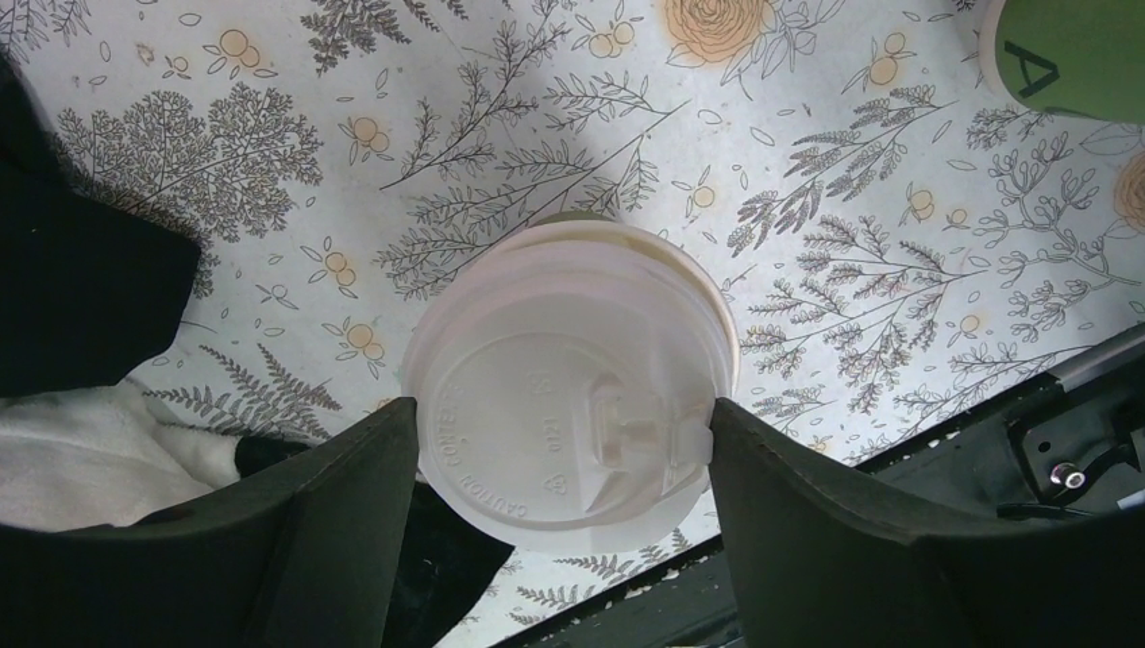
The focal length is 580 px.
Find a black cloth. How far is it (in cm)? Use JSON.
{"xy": [97, 269], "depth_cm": 22.9}
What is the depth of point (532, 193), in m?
0.26
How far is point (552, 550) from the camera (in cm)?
15.9
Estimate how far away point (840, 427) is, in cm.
30.0
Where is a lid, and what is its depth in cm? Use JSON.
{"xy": [566, 370], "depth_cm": 13.7}
